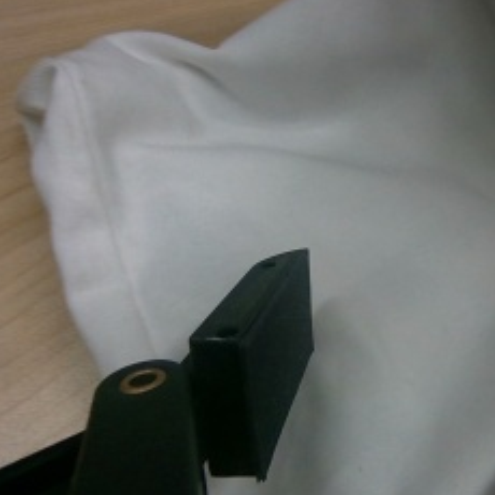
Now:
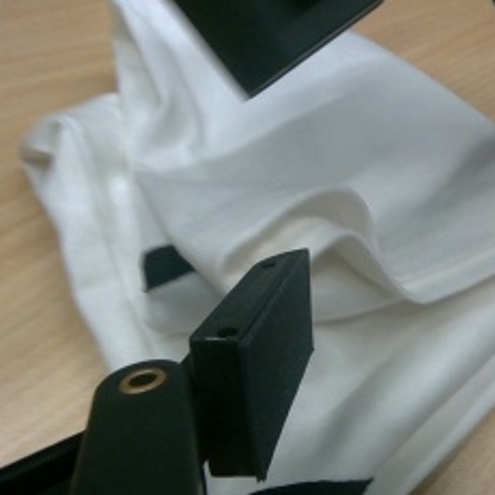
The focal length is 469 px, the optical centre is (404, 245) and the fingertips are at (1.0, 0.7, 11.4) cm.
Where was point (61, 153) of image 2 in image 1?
[54, 109]
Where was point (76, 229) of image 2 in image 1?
[68, 209]
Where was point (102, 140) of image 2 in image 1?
[109, 94]
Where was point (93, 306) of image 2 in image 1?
[87, 305]
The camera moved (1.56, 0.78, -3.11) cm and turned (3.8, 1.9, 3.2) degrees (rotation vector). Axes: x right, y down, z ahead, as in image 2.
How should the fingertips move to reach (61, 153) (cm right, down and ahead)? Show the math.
Match in image 1: (54, 109)
Lens distortion: small
Without the rotation = (54, 109) rotated by (-3.8, -1.9, -3.2) degrees = (29, 159)
Parallax in x = 29 - 61 = -32 px
Pixels from centre = 29 - 404 = -375 px
Depth = (focal length * move right - pixels from centre * move ahead) / parallax = (469 * 1.56 - (-375) * (-3.11)) / (-32) = (731.64 - 1166.25) / (-32) = -434.61 / (-32) = 13.6 cm
Right of the camera ~ -10.1 cm
Down from the camera ~ -2.7 cm
Offset = (right, down, depth) - fingertips = (-10.1, -2.7, 13.6) - (1.0, 0.7, 11.4) = (-11.1, -3.4, 2.2) cm
Would closing now pinch that exact spot? no
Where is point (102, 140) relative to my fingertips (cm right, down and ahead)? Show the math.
Match in image 1: (109, 94)
Lens distortion: small
Without the rotation = (109, 94) rotated by (-3.8, -1.9, -3.2) degrees = (85, 142)
Parallax in x = 85 - 102 = -17 px
Pixels from centre = 85 - 404 = -319 px
Depth = (focal length * move right - pixels from centre * move ahead) / parallax = (469 * 1.56 - (-319) * (-3.11)) / (-17) = (731.64 - 992.09) / (-17) = -260.45 / (-17) = 15.3 cm
Right of the camera ~ -10.0 cm
Down from the camera ~ -3.5 cm
Offset = (right, down, depth) - fingertips = (-10.0, -3.5, 15.3) - (1.0, 0.7, 11.4) = (-11.0, -4.2, 3.9) cm
Would closing now pinch that exact spot? no
